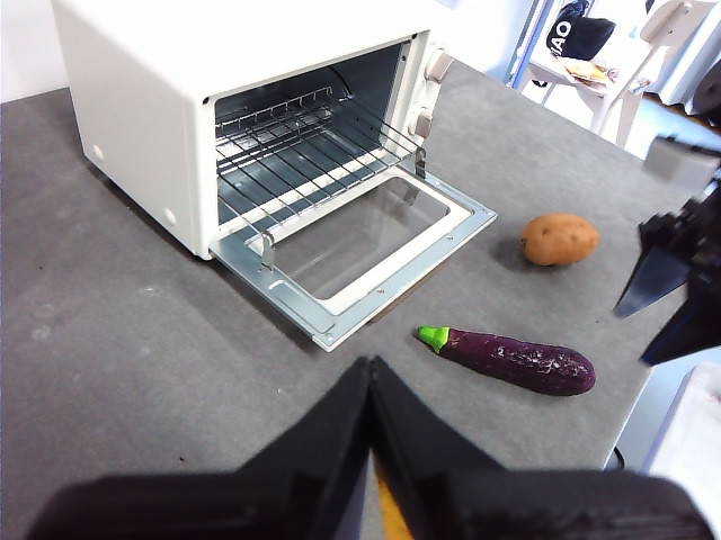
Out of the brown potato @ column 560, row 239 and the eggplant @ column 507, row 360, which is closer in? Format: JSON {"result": "eggplant"}
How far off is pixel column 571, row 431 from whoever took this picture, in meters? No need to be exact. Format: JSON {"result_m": 0.47}
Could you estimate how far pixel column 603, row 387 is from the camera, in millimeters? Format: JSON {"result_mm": 513}
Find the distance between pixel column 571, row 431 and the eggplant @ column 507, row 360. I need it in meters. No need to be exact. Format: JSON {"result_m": 0.09}
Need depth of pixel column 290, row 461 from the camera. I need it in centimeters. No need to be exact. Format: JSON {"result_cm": 8}
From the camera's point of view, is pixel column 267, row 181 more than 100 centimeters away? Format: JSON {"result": false}
